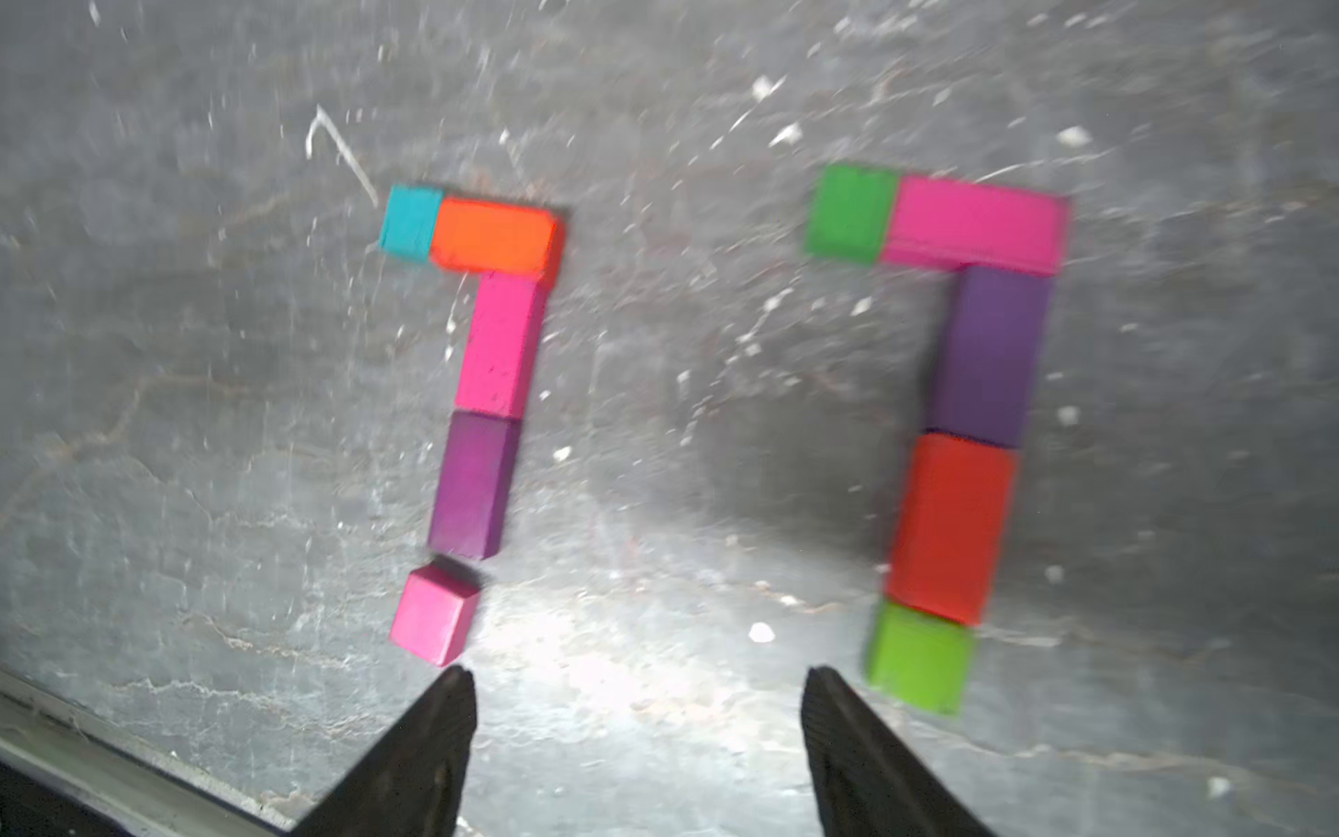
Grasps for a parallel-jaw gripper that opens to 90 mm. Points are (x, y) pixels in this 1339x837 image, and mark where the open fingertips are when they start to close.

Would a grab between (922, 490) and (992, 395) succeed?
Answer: No

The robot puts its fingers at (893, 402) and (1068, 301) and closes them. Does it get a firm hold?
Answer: Yes

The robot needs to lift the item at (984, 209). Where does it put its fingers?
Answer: [[886, 428], [1032, 462]]

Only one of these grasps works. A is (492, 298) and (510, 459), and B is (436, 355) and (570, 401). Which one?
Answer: B

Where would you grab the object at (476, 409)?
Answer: [[453, 371], [550, 393]]

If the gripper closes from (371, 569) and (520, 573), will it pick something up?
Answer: No

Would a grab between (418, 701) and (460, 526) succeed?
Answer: No

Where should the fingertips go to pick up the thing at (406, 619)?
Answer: [[393, 589], [487, 637]]

